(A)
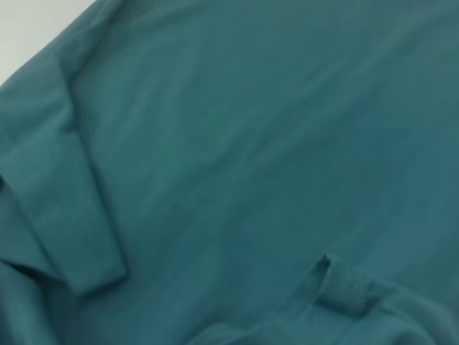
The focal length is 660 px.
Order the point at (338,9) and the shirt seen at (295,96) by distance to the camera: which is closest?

shirt seen at (295,96)

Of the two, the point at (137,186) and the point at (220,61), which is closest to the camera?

point at (137,186)

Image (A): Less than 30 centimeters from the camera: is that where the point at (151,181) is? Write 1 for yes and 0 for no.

0

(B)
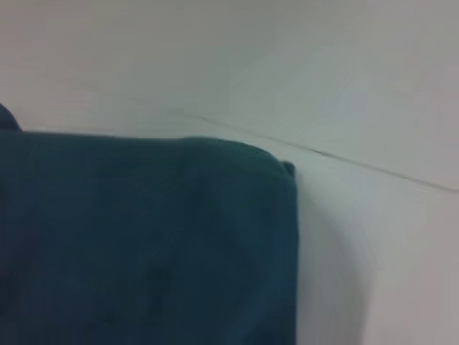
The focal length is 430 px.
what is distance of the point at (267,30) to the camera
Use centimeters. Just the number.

51.3

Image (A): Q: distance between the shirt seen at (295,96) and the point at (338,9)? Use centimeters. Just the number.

12.1

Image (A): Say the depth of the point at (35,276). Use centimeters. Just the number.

36.8

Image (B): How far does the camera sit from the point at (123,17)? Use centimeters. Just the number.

53.3

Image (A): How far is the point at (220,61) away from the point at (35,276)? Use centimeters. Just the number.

22.1

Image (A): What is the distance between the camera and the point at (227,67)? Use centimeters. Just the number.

49.8

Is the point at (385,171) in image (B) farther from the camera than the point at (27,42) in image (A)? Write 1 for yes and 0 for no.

0

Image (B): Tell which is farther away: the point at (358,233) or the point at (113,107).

point at (113,107)

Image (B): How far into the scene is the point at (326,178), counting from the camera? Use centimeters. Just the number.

35.2

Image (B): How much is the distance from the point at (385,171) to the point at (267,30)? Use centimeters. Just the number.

24.3

